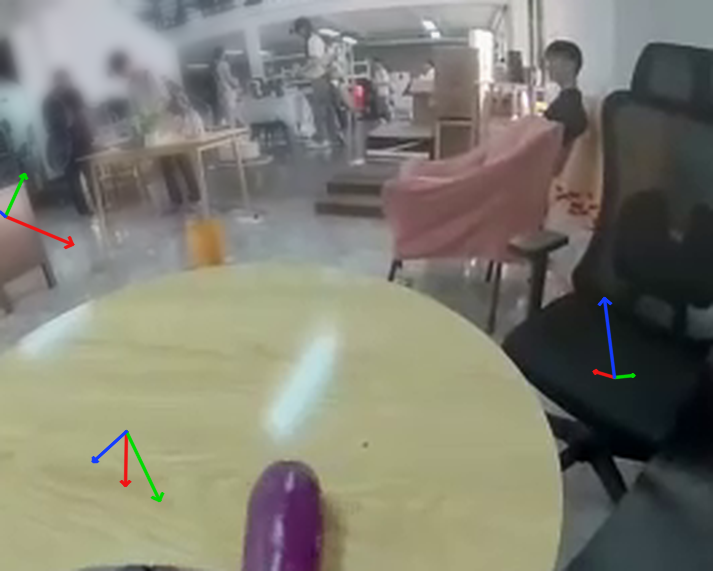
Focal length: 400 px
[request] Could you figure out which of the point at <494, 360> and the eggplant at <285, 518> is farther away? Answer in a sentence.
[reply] Of the point at <494, 360> and the eggplant at <285, 518>, the one farther from the camera is the point at <494, 360>.
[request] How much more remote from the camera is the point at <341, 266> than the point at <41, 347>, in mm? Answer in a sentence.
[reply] The depth gap between the point at <41, 347> and the farther point at <341, 266> is 2128 mm.
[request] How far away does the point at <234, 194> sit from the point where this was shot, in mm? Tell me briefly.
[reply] The point at <234, 194> sits 3816 mm from the camera.
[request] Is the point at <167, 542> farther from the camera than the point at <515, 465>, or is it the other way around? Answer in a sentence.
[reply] Of the point at <167, 542> and the point at <515, 465>, the more remote from the camera is the point at <515, 465>.
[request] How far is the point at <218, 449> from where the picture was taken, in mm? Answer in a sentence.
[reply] The z-distance from the camera to the point at <218, 449> is 289 mm.
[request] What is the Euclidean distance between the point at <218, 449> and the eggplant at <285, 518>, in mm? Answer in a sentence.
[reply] From the point at <218, 449> to the eggplant at <285, 518> it is 103 mm.
